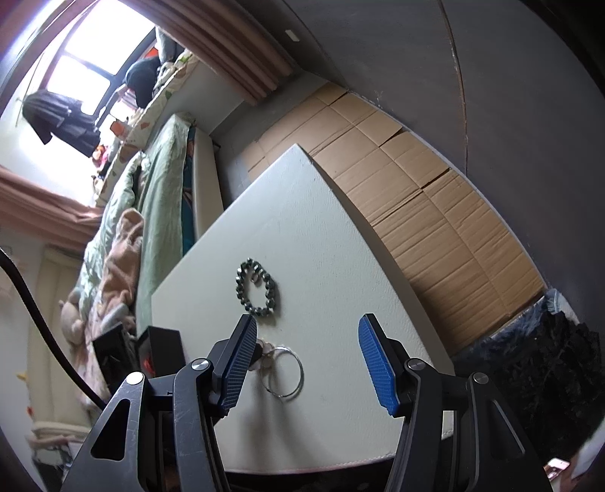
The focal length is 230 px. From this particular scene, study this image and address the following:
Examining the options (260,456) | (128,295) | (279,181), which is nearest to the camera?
(260,456)

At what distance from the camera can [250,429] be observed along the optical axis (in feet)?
0.692

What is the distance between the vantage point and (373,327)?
0.331 ft

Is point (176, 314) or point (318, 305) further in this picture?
point (176, 314)

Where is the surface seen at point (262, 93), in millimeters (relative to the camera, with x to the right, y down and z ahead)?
(-291, -1128, 1266)

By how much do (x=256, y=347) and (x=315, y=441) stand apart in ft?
0.374

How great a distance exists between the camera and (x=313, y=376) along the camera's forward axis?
0.194 m

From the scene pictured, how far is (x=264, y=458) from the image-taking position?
18.8cm

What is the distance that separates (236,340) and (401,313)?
0.126 m

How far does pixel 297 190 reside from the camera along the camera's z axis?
0.876ft

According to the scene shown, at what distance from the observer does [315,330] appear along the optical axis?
8.12 inches

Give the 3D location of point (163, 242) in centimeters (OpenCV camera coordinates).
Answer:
(-41.0, -5.2, 58.1)

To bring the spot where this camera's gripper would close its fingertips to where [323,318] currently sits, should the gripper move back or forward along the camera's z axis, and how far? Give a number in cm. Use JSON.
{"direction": "forward", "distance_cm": 7.6}

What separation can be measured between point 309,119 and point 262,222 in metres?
1.014

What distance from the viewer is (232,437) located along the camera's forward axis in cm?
22.0

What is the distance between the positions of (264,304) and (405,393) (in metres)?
0.201

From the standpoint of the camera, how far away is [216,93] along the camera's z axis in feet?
4.140

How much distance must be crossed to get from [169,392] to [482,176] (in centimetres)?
70.8

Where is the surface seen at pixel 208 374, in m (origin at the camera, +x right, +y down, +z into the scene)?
(-0.036, 0.042, 0.073)

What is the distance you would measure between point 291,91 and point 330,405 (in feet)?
5.370

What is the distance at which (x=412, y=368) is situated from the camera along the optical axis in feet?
0.239

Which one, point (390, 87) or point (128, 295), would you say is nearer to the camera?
point (128, 295)

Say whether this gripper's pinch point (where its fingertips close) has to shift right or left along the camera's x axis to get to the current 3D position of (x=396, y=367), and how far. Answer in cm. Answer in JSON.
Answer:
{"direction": "right", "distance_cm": 3.2}

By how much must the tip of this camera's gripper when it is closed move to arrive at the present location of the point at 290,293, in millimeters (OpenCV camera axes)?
(-16, -3, 105)

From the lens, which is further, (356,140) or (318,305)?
(356,140)

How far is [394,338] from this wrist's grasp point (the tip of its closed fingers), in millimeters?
79

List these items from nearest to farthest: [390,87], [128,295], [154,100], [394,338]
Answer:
[394,338], [128,295], [390,87], [154,100]
